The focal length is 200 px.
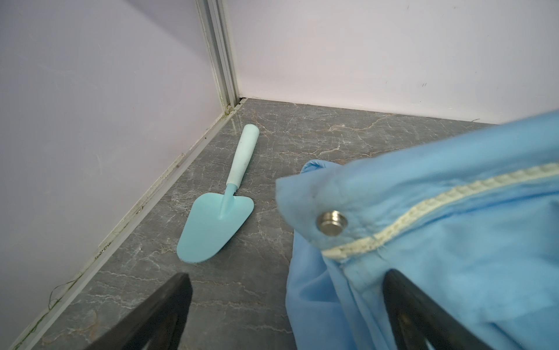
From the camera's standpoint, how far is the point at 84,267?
0.791ft

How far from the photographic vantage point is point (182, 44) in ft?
1.10

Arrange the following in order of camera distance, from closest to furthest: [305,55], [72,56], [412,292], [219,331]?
[412,292] < [219,331] < [72,56] < [305,55]

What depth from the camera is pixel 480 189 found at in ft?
0.24

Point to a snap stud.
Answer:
[332,222]

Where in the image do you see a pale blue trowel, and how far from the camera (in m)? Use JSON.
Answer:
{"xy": [217, 206], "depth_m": 0.237}

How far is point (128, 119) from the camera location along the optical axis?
0.27 meters

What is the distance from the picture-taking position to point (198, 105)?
0.40 meters

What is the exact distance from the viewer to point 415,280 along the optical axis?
0.264ft

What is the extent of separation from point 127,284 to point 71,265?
0.345ft

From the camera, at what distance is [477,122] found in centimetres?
36.9

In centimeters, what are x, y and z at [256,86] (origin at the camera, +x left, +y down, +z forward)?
(6.1, -18.8, 45.9)

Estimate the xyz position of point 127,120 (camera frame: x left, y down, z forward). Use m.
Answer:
(0.214, -0.066, 0.269)

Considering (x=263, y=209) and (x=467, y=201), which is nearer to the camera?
(x=467, y=201)

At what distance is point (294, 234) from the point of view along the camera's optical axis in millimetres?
213

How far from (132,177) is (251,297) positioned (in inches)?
9.52

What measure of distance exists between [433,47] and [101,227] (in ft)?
1.83

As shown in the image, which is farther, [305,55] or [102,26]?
[305,55]

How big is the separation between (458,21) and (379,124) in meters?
0.17
